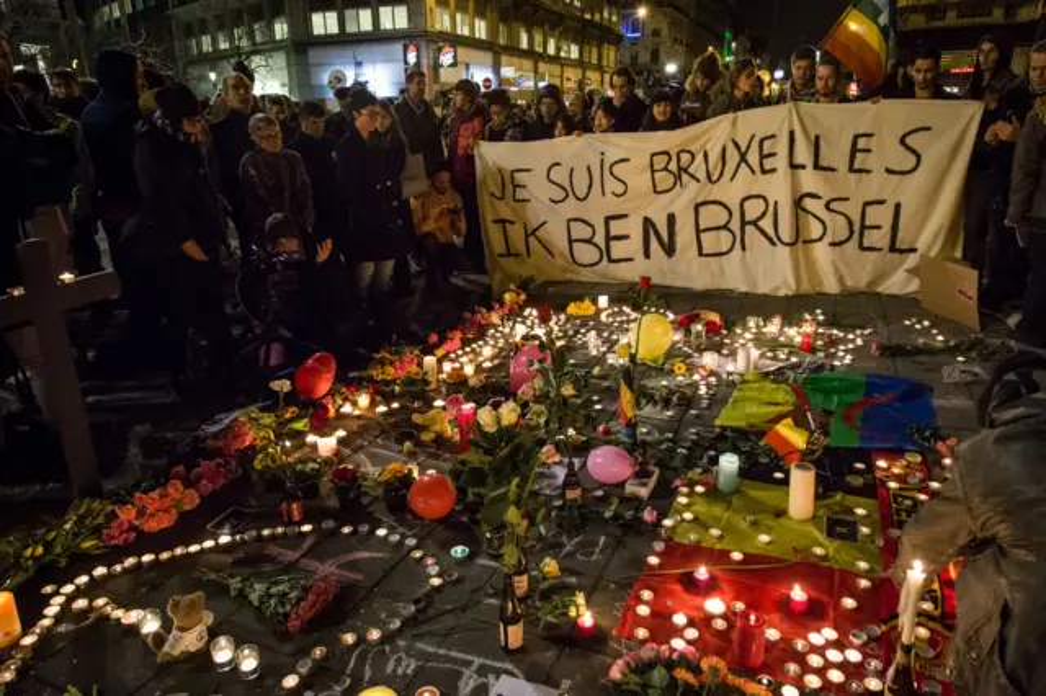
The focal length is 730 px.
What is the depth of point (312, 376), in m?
4.754
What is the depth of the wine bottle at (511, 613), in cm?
261.1
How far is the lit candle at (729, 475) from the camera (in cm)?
361.5
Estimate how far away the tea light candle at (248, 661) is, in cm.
263.7
